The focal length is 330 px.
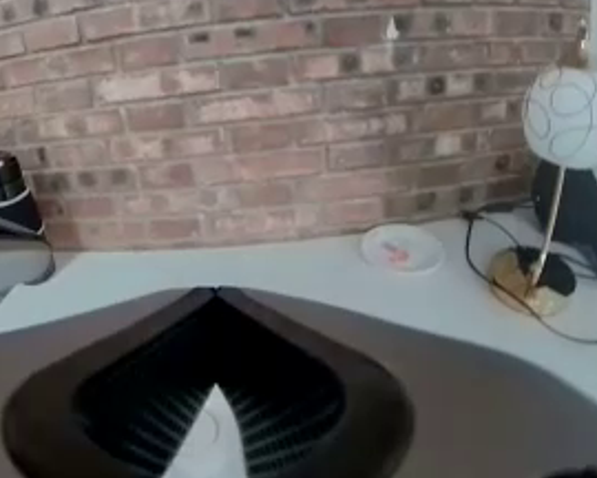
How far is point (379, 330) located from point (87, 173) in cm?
64.1

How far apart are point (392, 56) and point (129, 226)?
1.973ft

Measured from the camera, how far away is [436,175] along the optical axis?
68.3 cm

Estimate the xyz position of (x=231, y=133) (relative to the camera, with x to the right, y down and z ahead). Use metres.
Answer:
(-0.115, -0.181, 0.559)

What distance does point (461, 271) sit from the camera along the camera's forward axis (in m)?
0.614

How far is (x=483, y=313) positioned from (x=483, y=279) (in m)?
0.080

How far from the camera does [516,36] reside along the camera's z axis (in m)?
0.551

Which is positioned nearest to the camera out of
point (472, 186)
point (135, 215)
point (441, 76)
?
point (441, 76)

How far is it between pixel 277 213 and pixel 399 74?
1.130 ft

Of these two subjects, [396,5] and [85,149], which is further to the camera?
[85,149]

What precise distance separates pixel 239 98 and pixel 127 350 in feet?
1.730

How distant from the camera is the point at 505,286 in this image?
54.7cm

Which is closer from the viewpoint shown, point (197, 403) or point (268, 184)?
point (197, 403)

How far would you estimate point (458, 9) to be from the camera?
0.504 meters

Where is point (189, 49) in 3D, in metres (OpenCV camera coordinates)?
(-0.171, -0.303, 0.462)

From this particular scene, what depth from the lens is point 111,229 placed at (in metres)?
0.631

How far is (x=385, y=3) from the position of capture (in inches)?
18.78

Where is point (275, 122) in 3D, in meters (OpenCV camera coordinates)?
(-0.036, -0.199, 0.561)

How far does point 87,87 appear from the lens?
0.463m

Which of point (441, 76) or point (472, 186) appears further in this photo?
point (472, 186)

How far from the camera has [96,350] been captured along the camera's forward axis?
0.067 m

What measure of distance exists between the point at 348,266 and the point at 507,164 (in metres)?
0.422

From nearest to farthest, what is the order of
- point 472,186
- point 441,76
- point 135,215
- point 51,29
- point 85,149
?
point 51,29, point 85,149, point 441,76, point 135,215, point 472,186
